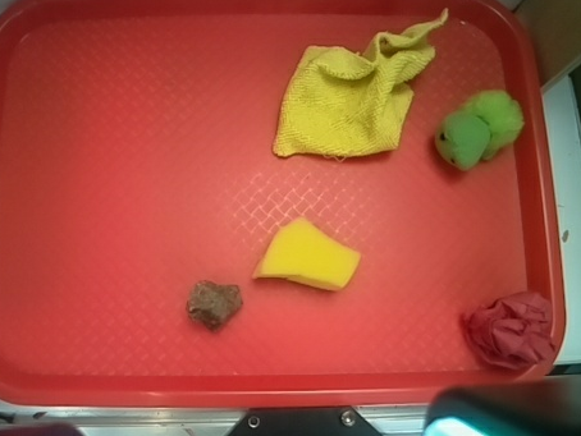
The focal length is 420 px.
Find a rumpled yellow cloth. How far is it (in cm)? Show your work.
Position in the image: (352, 93)
Edge pixels: (302, 57), (411, 103)
Apparent span = √((411 - 302)² + (103 - 57)²) = 118 px
Physical span ≈ 8.4 cm
Distance = focal length · physical span / apparent span = 420 · 8.4 / 118 = 29.9 cm
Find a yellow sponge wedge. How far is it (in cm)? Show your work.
Position in the image: (307, 256)
Edge pixels: (270, 243), (345, 285)
Apparent span = √((345 - 270)² + (285 - 243)²) = 86 px
Physical span ≈ 5.4 cm
Distance = focal length · physical span / apparent span = 420 · 5.4 / 86 = 26.4 cm
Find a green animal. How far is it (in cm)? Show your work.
Position in the image: (480, 129)
Edge pixels: (441, 156), (516, 101)
Apparent span = √((516 - 441)² + (156 - 101)²) = 93 px
Physical span ≈ 6.5 cm
Distance = focal length · physical span / apparent span = 420 · 6.5 / 93 = 29.4 cm
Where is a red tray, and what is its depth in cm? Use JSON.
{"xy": [110, 159], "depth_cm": 29.4}
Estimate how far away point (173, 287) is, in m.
0.29
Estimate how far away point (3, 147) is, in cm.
29.3
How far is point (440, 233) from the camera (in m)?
0.30
